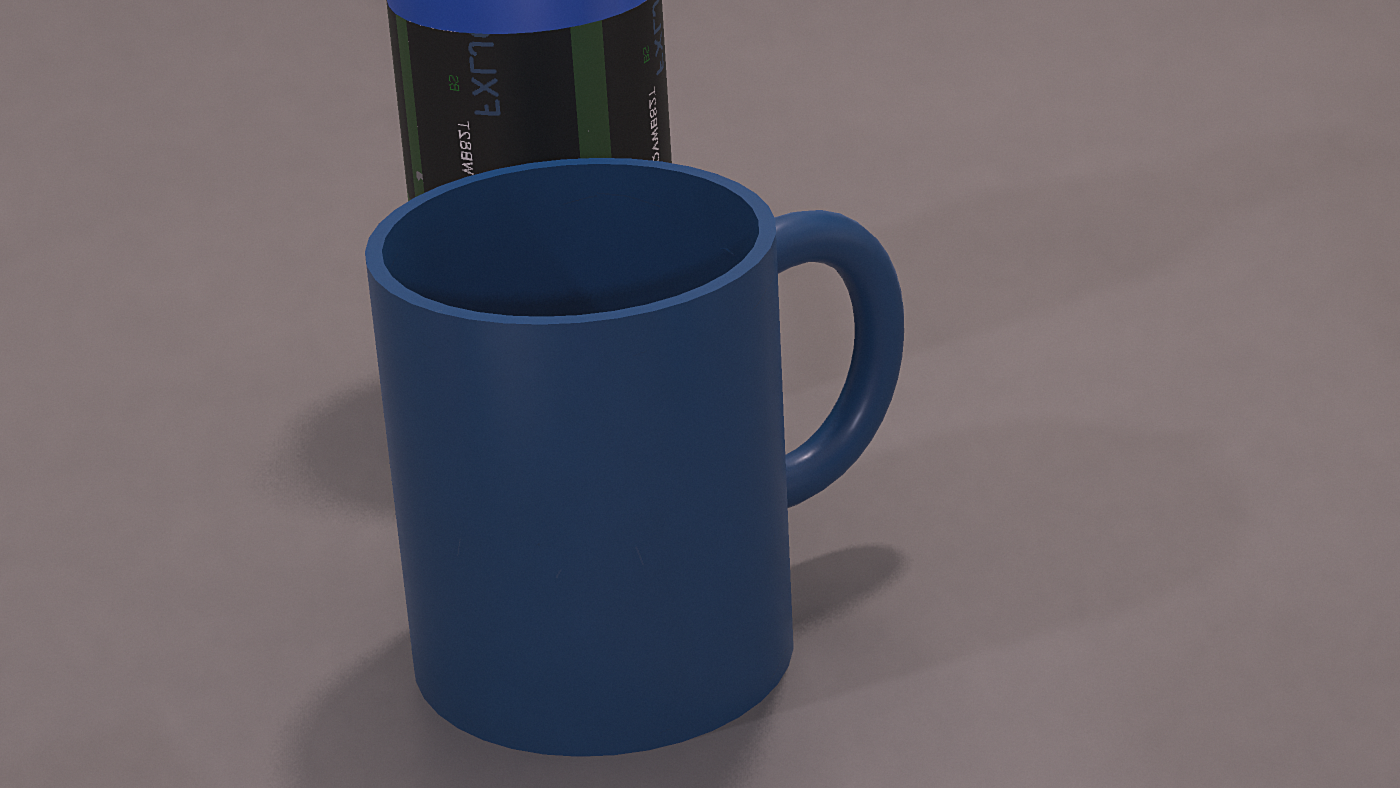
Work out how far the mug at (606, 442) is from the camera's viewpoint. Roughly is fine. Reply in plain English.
The camera is 0.45 m from the mug at (606, 442).
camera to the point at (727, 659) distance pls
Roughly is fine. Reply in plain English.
Around 0.48 m.
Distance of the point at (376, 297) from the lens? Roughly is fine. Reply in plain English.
Looks like 0.46 m.
